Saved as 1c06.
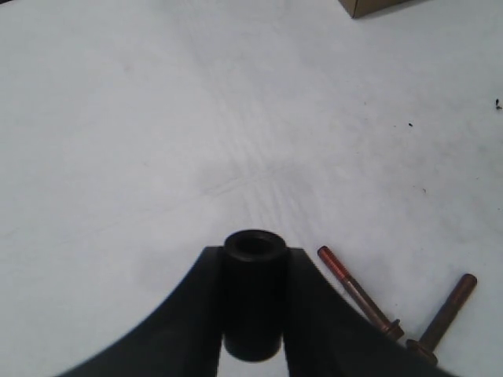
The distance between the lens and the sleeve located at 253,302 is 0.10 metres.
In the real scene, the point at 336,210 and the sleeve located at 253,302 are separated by 0.20 metres, point to point.
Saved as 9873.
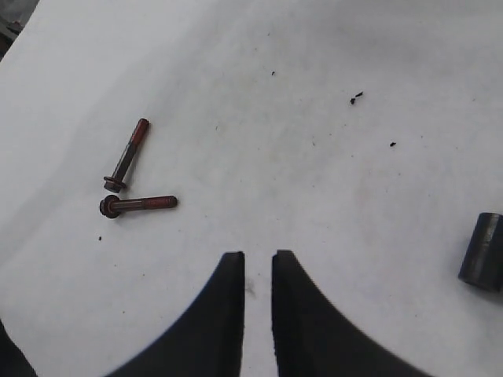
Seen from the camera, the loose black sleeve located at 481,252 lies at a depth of 0.18 metres.
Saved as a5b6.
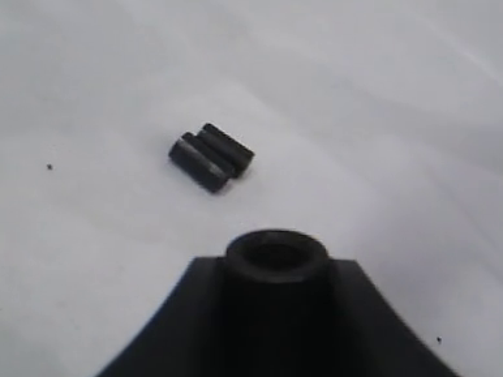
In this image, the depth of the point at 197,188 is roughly 0.34 metres.
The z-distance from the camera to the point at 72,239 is 0.29 metres.
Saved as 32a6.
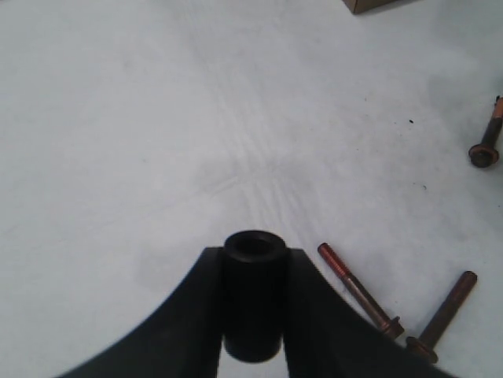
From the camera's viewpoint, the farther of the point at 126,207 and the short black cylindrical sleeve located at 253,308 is the point at 126,207.
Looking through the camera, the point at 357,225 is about 0.29 metres away.
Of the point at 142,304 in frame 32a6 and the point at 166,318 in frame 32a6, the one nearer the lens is the point at 166,318 in frame 32a6.
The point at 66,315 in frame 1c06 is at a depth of 0.27 metres.
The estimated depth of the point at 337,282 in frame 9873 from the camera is 0.22 metres.
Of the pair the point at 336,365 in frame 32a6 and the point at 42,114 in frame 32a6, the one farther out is the point at 42,114 in frame 32a6.
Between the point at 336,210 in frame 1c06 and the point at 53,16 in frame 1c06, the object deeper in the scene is the point at 53,16 in frame 1c06.
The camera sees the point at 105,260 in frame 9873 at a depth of 0.32 metres.
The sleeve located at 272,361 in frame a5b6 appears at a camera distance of 0.11 metres.
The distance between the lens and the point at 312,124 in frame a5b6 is 0.44 metres.
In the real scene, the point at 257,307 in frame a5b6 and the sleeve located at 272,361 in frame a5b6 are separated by 0.01 metres, point to point.
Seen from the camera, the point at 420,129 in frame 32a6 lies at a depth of 0.33 metres.
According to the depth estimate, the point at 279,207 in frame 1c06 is 0.30 metres from the camera.
